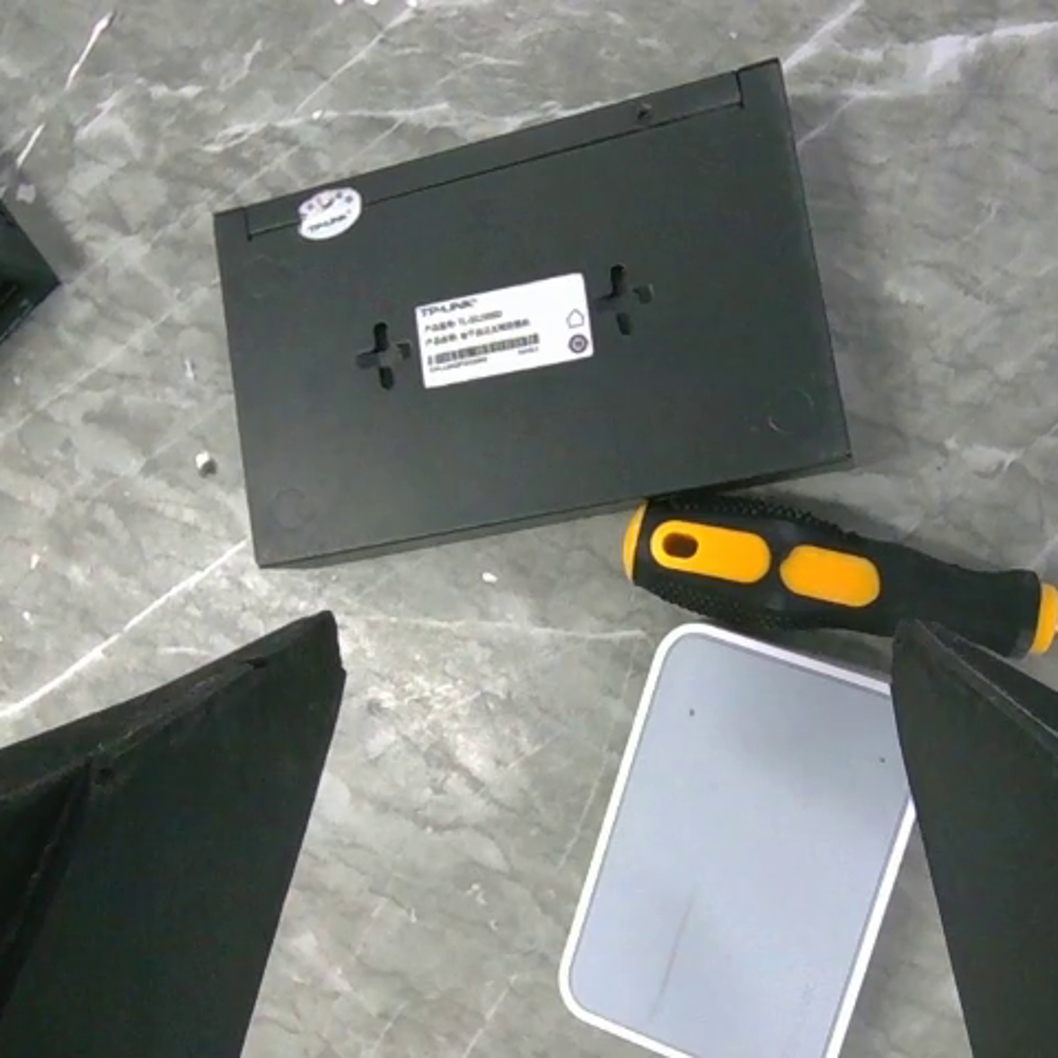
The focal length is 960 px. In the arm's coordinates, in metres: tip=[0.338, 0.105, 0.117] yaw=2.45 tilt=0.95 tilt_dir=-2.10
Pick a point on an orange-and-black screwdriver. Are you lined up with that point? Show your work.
Orange-and-black screwdriver: pixel (735, 556)
Going straight down, the gripper lands at: (707, 622)
Error right in the image ≈ 0.008 m
Error up in the image ≈ 0.016 m
Image right, in the arm's axes = (cos(yaw), sin(yaw)) = (cos(2.45), sin(2.45)) = (-0.770, 0.638)
Image up, in the arm's axes = (-sin(yaw), cos(yaw)) = (-0.638, -0.770)
Move = error right * image right + error up * image up = 0.008 * (-0.770, 0.638) + 0.016 * (-0.638, -0.770) = (-0.016, -0.007) m
New position = tip + move = (0.338, 0.105) + (-0.016, -0.007) = (0.322, 0.098) m
Distance to move = sqrt((-0.016)^2 + (-0.007)^2) = 0.017 m
Lined up (within 0.02 m)? 0.017 < 0.02, so yes
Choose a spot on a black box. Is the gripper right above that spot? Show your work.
Black box: pixel (527, 329)
Going straight down, the gripper lands at: (707, 622)
Error right in the image ≈ -0.045 m
Error up in the image ≈ 0.073 m
Image right, in the arm's axes = (cos(yaw), sin(yaw)) = (cos(2.45), sin(2.45)) = (-0.770, 0.638)
Image up, in the arm's axes = (-sin(yaw), cos(yaw)) = (-0.638, -0.770)
Move = error right * image right + error up * image up = -0.045 * (-0.770, 0.638) + 0.073 * (-0.638, -0.770) = (-0.012, -0.085) m
New position = tip + move = (0.338, 0.105) + (-0.012, -0.085) = (0.326, 0.020) m
Distance to move = sqrt((-0.012)^2 + (-0.085)^2) = 0.086 m
Lined up (within 0.02 m)? 0.086 >= 0.02, so no
